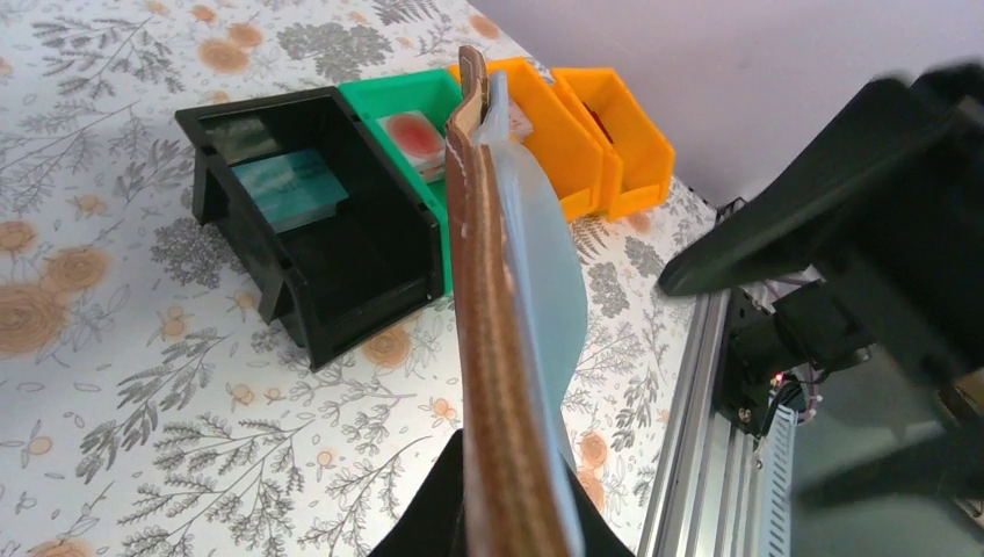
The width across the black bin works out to 127 mm.
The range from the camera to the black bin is 404 mm.
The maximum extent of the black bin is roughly 183 mm.
